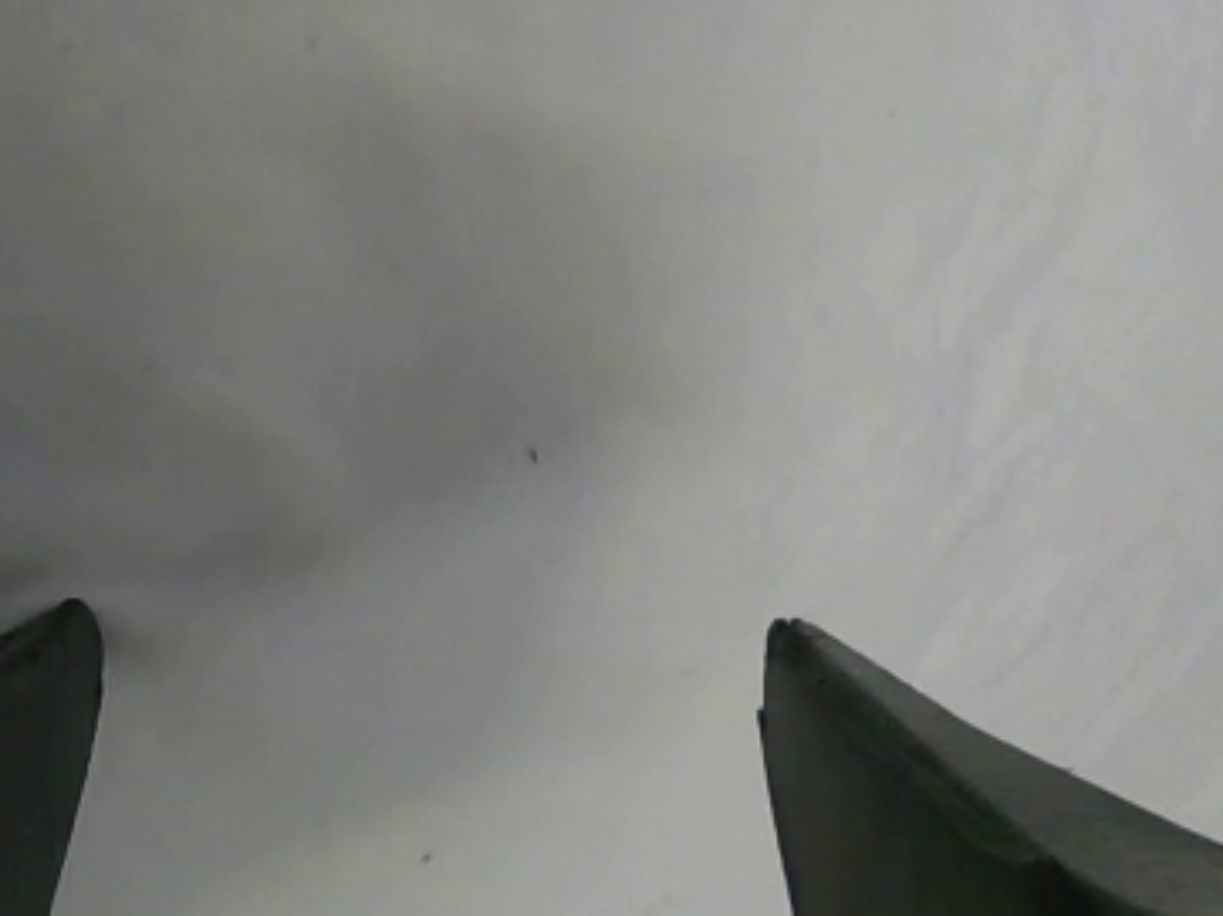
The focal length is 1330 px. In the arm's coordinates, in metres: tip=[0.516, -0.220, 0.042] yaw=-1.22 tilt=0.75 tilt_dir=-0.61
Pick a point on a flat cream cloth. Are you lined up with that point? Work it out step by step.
Flat cream cloth: at (515, 241)
Where the gripper would land if lowered straight down: (313, 553)
Offset right in the image: about 0.030 m
Offset up in the image: about 0.035 m
Image right, in the arm's axes = (cos(yaw), sin(yaw)) = (cos(-1.22), sin(-1.22)) = (0.344, -0.939)
Image up, in the arm's axes = (-sin(yaw), cos(yaw)) = (0.939, 0.344)
Move = offset right * image right + offset up * image up = 0.030 * (0.344, -0.939) + 0.035 * (0.939, 0.344) = (0.043, -0.016) m
Goal = tip + move = (0.516, -0.220) + (0.043, -0.016) = (0.559, -0.236) m
Length of the move = sqrt(0.043^2 + (-0.016)^2) = 0.046 m
Lined up (within 0.02 m)? 0.046 >= 0.02, so no
